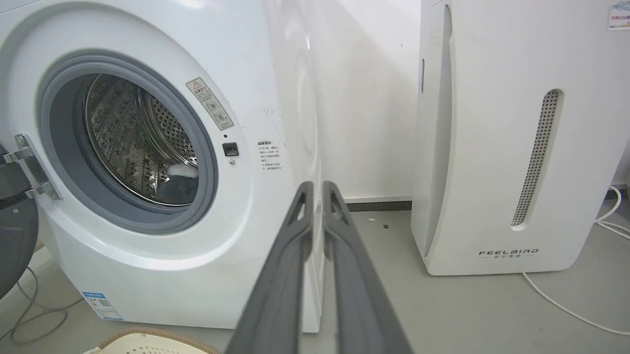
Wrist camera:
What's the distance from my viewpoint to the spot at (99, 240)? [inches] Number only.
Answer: 20.3
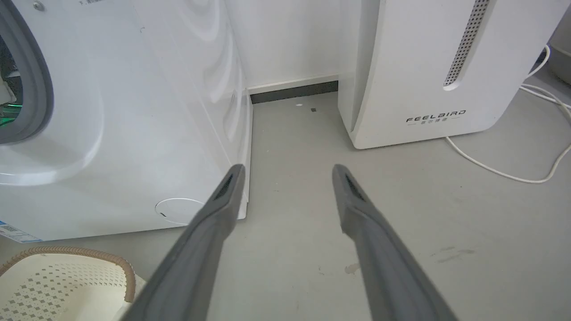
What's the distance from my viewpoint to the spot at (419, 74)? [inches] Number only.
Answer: 17.0
